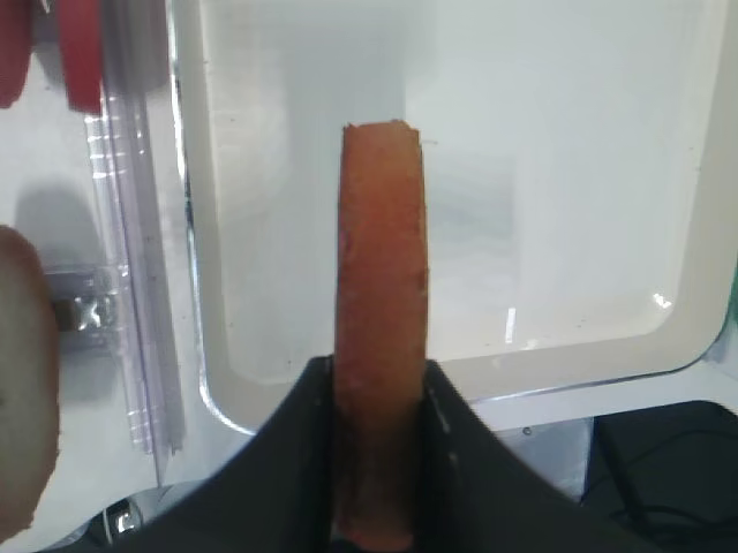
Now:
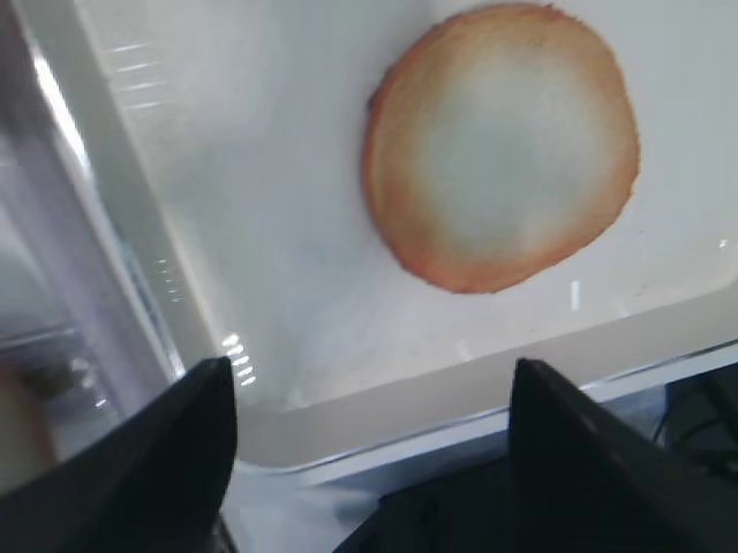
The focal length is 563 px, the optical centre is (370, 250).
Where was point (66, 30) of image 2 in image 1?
[173, 21]
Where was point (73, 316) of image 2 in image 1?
[111, 257]
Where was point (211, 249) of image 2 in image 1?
[240, 220]
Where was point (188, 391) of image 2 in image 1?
on the gripper
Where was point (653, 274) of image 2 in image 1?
[591, 310]
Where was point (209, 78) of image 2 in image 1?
[271, 81]
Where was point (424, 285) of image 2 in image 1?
hidden
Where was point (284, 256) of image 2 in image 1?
[298, 237]
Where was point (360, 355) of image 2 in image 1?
hidden
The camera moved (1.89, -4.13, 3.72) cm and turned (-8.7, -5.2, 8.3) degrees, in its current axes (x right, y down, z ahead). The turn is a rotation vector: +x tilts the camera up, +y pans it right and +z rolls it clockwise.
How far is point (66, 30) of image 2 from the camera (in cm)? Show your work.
Match in image 1: (173, 21)
Lens distortion: small
Corrected for the turn = (173, 21) rotated by (8.7, 5.2, -8.3) degrees = (178, -47)
Parallax in x = 178 - 66 = 112 px
Pixels from centre = 178 - 370 = -192 px
Depth = (focal length * move right - pixels from centre * move ahead) / parallax = (563 * 1.89 - (-192) * 3.72) / 112 = (1064.07 - (-714.24)) / 112 = 1778.31 / 112 = 15.9 cm
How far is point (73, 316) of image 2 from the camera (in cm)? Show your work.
Match in image 1: (111, 257)
Lens distortion: small
Corrected for the turn = (111, 257) rotated by (8.7, 5.2, -8.3) degrees = (167, 205)
Parallax in y = 205 - 316 = -111 px
Pixels from centre = 205 - 250 = -45 px
Depth = (focal length * move down - pixels from centre * move ahead) / parallax = (563 * (-4.13) - (-45) * 3.72) / (-111) = (-2325.19 - (-167.4)) / (-111) = -2157.79 / (-111) = 19.4 cm
